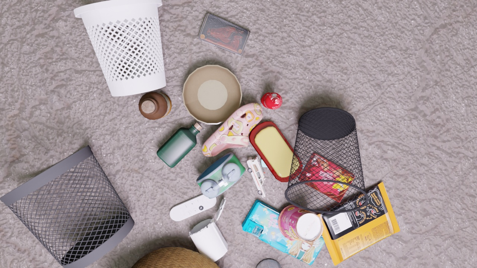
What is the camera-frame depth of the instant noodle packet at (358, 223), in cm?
95.9
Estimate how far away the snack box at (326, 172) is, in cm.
95.4
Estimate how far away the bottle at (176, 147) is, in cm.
89.9
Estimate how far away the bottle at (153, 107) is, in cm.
83.7
